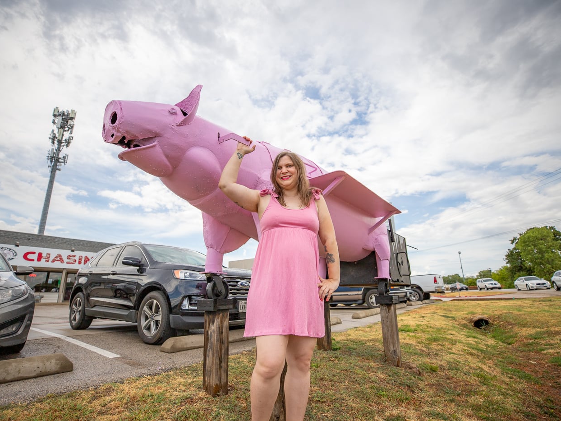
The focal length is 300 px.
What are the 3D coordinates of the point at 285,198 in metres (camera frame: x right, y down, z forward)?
(0.03, -0.07, 1.91)

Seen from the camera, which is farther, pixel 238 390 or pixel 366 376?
pixel 366 376

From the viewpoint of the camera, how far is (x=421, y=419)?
2.29 metres

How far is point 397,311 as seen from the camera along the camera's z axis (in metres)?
11.9

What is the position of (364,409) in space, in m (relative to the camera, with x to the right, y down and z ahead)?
(0.63, 1.51, 2.32)

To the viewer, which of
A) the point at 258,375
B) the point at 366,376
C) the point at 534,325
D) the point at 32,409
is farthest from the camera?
the point at 534,325

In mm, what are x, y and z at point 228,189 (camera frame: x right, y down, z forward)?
(-323, -128, 1851)

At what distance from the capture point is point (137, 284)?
14.6 ft

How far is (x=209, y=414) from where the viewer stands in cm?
202

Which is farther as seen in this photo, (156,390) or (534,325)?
(534,325)

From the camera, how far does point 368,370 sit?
331 centimetres

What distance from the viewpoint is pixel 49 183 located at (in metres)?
25.6

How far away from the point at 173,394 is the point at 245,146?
197 cm

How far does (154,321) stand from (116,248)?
6.44 feet

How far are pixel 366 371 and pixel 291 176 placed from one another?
8.26 ft

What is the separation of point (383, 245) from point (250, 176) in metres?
2.36

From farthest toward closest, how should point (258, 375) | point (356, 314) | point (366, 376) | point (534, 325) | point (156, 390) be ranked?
point (356, 314), point (534, 325), point (366, 376), point (156, 390), point (258, 375)

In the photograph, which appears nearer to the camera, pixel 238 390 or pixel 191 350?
pixel 238 390

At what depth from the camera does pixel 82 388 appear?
2.39 metres

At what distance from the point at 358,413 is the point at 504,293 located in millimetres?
29539

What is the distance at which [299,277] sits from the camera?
1645mm

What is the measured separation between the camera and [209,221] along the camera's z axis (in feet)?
8.87

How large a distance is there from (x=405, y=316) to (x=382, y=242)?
604cm
